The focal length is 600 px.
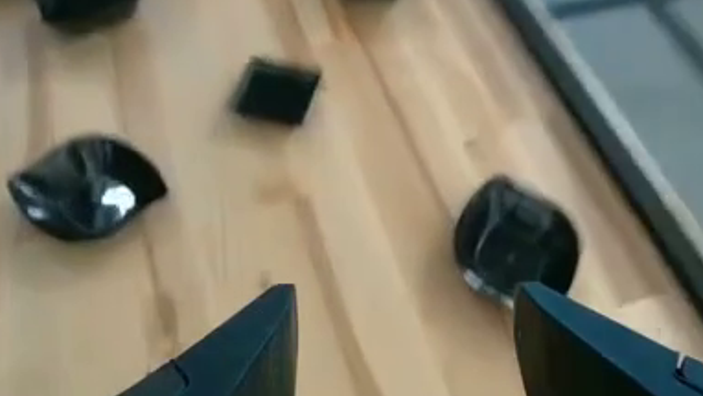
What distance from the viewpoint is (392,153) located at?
1.549ft

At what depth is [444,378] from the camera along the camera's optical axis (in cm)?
37.7

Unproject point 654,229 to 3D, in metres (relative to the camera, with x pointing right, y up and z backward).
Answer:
(0.222, -0.023, -0.432)

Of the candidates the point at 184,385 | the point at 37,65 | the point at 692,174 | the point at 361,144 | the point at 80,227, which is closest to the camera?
the point at 184,385

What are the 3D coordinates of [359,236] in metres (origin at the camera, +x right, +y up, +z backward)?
(0.006, -0.028, -0.431)

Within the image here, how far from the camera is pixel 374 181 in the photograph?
0.457 metres

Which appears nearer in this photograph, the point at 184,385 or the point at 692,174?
the point at 184,385

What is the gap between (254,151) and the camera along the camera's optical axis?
0.469 meters

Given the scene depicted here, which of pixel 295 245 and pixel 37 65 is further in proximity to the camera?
pixel 37 65

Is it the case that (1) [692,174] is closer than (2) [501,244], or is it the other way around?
(2) [501,244]

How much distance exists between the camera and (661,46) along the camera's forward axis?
5.901 feet

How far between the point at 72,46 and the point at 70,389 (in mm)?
304

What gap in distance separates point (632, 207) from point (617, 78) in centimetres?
142.7

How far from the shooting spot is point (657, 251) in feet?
1.408

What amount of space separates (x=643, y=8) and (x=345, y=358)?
191.0cm

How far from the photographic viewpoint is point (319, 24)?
0.550 meters

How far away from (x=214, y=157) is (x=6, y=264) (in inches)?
6.35

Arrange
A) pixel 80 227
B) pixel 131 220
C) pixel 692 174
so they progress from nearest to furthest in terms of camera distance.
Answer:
pixel 80 227 < pixel 131 220 < pixel 692 174

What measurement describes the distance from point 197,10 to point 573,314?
53.3cm

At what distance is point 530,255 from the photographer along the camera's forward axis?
0.401m

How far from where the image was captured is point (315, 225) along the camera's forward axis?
17.14 inches

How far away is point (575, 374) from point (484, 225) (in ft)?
1.102

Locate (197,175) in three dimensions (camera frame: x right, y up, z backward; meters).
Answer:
(-0.116, 0.016, -0.456)
